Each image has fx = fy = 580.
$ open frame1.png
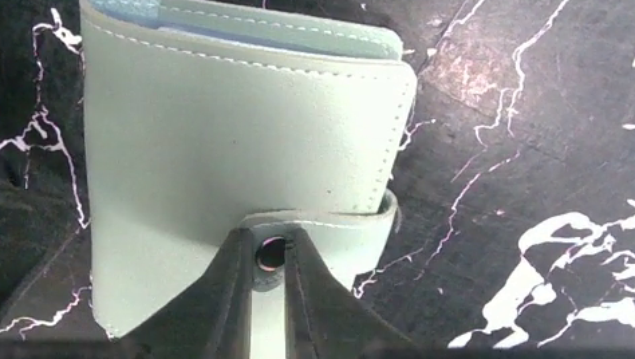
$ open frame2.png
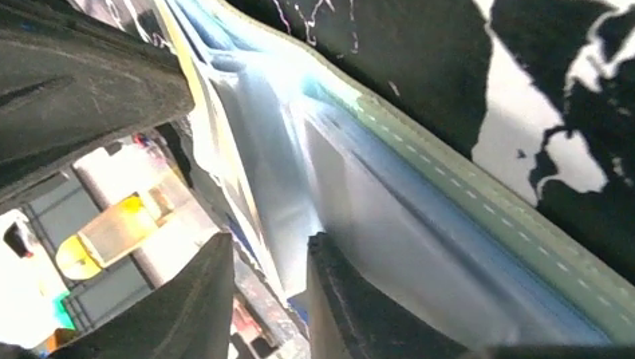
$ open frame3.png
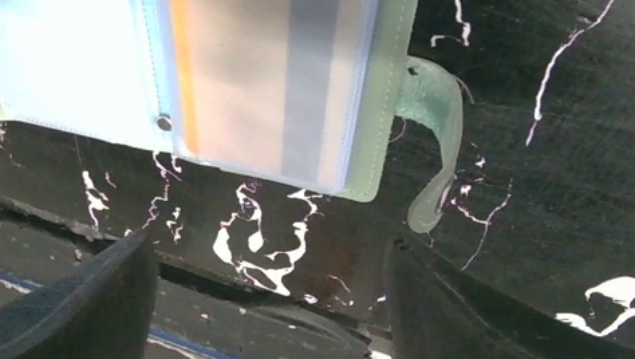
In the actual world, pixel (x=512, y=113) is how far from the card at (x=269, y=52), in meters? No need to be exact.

0.07

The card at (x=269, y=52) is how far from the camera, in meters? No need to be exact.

0.17

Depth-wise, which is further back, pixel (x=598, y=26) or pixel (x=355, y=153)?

pixel (x=355, y=153)

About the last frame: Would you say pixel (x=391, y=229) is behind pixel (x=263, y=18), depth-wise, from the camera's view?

Yes

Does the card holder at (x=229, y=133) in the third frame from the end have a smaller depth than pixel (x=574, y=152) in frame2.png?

No

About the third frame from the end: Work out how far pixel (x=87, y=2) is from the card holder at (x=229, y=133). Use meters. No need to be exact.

0.04

